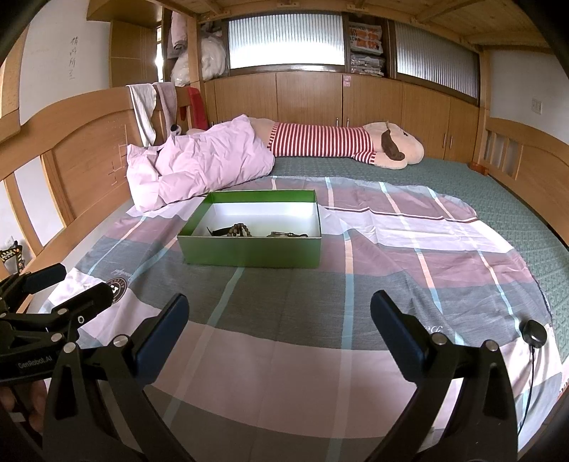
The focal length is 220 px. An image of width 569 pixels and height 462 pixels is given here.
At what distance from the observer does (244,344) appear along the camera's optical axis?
11.10 inches

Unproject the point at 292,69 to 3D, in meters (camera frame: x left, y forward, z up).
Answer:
(-0.067, 1.051, 0.974)

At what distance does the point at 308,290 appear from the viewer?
36.5 centimetres

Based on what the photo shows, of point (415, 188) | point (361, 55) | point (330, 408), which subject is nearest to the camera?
point (330, 408)

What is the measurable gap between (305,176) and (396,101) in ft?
2.779

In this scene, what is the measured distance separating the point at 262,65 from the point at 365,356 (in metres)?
1.450

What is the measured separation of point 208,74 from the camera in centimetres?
102.3

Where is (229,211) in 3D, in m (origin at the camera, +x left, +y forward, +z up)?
(0.137, 0.572, 0.052)

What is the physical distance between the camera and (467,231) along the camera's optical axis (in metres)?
0.468

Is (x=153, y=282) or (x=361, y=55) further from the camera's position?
(x=361, y=55)

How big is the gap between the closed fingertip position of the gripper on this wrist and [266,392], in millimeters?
191

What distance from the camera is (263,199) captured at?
0.554 m

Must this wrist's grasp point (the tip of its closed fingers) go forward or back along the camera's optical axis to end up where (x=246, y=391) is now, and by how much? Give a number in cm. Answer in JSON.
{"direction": "forward", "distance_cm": 9.2}

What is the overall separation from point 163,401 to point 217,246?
0.285 metres

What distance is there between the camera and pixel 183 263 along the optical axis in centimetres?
42.9

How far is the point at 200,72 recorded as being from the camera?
3.234 feet

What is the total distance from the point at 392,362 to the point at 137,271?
0.480 meters

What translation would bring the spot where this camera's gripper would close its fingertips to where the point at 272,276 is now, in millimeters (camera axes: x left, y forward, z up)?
(17, 267, -47)

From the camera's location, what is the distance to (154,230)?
1.767 ft

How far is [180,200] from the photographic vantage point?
665 mm

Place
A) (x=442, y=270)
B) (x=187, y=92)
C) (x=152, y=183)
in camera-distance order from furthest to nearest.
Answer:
(x=187, y=92), (x=152, y=183), (x=442, y=270)

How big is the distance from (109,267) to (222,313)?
0.338 m

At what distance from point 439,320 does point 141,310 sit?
0.516 m

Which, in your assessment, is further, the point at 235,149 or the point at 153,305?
the point at 235,149

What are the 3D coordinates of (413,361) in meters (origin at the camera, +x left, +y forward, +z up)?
(-0.050, 0.061, -0.050)

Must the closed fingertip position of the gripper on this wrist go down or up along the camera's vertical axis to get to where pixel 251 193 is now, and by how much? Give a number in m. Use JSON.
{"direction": "up", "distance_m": 0.133}

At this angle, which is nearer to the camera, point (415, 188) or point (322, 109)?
point (415, 188)
